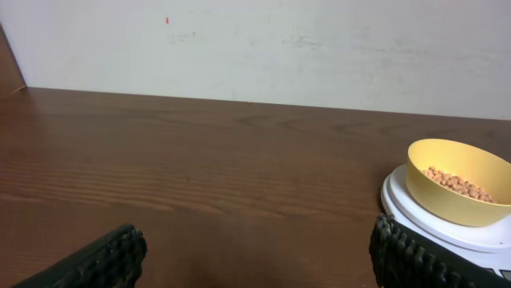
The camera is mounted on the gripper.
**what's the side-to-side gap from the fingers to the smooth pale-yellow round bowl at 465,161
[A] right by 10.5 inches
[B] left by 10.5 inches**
A

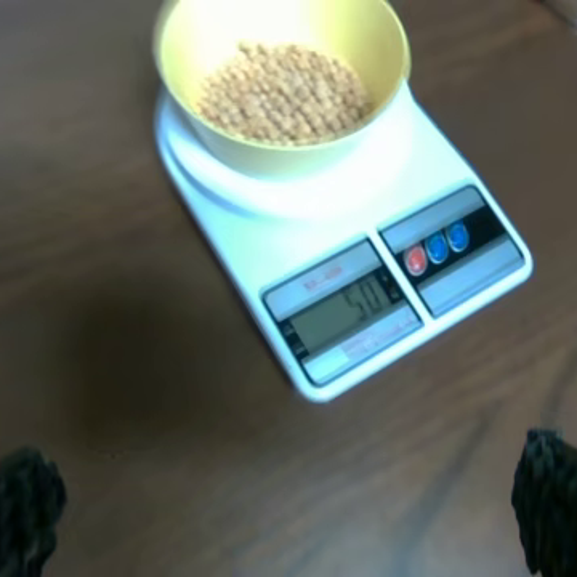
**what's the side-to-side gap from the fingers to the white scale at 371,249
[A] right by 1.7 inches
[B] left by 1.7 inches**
A

